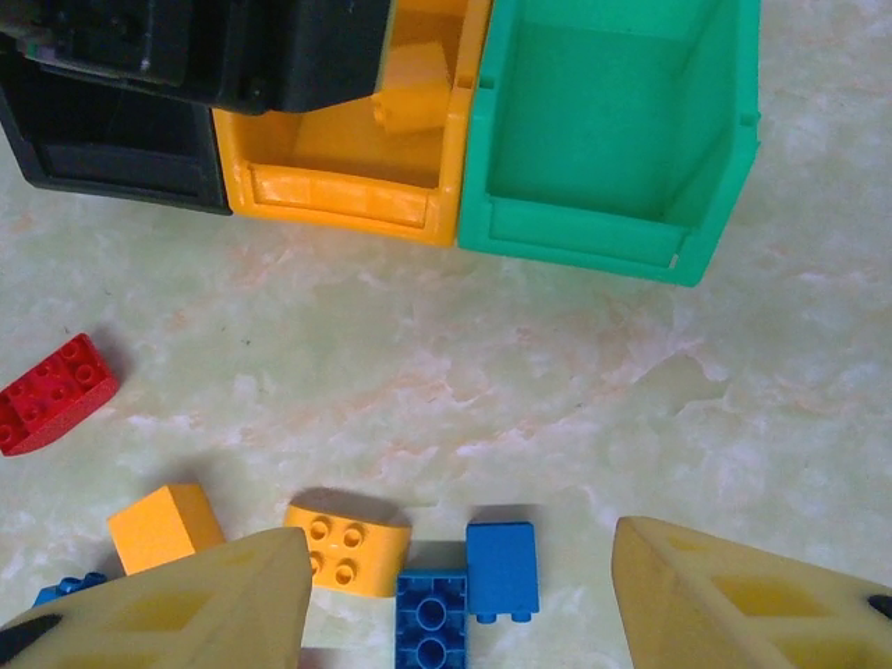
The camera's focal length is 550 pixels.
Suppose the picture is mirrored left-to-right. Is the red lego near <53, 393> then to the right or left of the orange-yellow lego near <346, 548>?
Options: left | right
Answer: right
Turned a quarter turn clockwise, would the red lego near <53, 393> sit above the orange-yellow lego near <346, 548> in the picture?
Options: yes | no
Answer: yes
